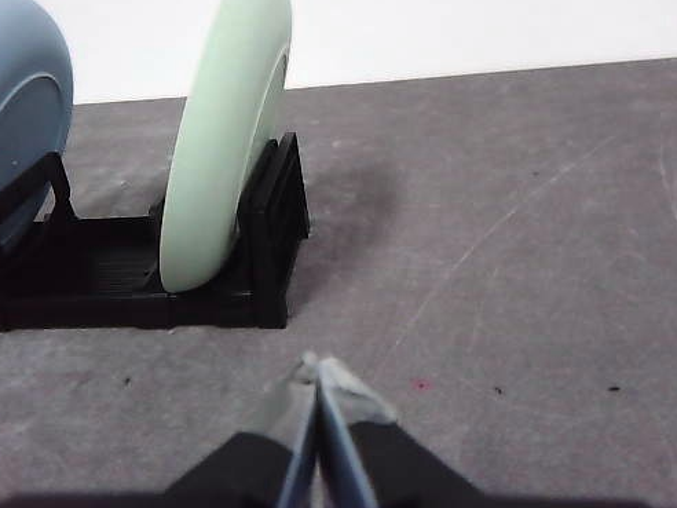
How far from the camera would you say the surface at x=501, y=79 is?
=> 0.703 metres.
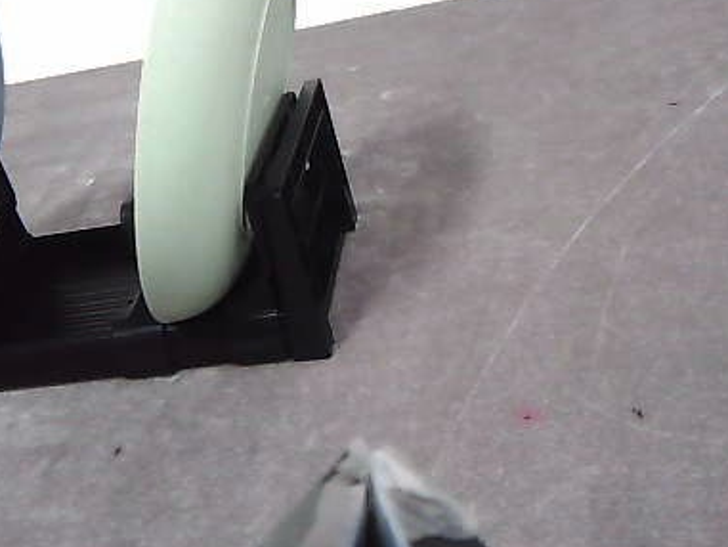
How far from the camera would you say the surface at x=423, y=249 is?
=> 0.412 metres.
